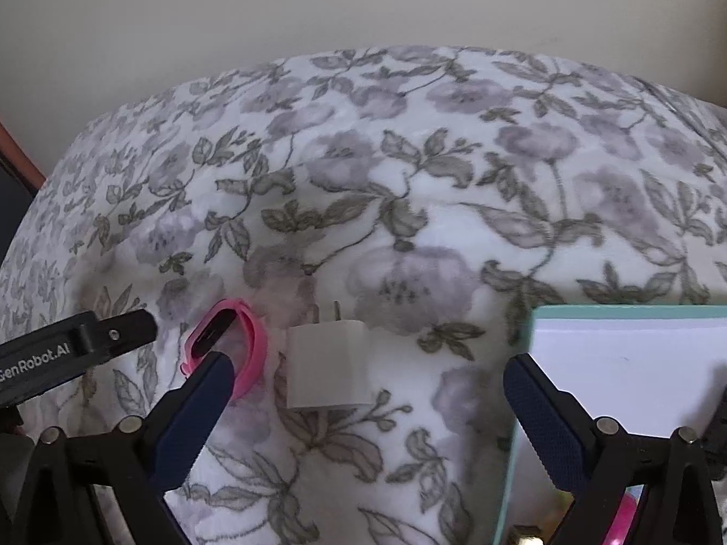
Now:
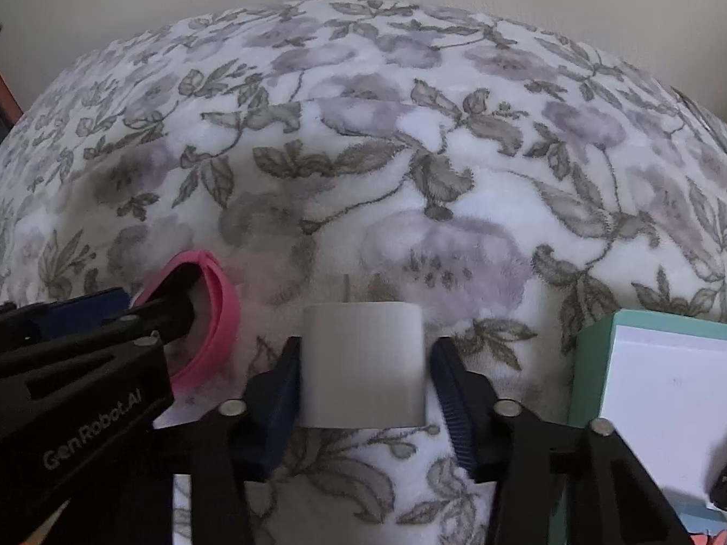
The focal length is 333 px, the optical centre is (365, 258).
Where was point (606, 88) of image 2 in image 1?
[561, 98]
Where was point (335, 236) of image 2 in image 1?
[328, 274]
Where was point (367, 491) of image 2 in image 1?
[362, 457]
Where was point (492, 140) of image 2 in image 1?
[447, 177]
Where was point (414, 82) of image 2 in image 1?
[383, 133]
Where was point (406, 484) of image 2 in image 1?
[390, 451]
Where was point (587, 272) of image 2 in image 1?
[530, 277]
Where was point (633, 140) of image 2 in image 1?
[585, 146]
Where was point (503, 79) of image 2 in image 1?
[460, 114]
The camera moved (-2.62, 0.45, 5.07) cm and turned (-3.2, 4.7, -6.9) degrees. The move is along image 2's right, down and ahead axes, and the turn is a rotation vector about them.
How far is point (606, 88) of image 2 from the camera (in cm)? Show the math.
Same point in image 1: (561, 98)
Lens distortion: too large to triangulate
Depth ≈ 19.9 cm
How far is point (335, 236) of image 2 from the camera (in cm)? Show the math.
Same point in image 1: (328, 274)
Lens distortion: small
Without the rotation = (328, 274) rotated by (3.2, -4.7, 6.9) degrees = (300, 249)
Shift in x = 300 − 335 = -35 px
Pixels from centre = 300 − 365 = -65 px
Depth = (focal length × move right − pixels from centre × move ahead) ÷ shift = (333 × (-2.62) − (-65) × 5.07) ÷ (-35) = (-872.46 − (-329.55)) ÷ (-35) = -542.91 ÷ (-35) = 15.5 cm
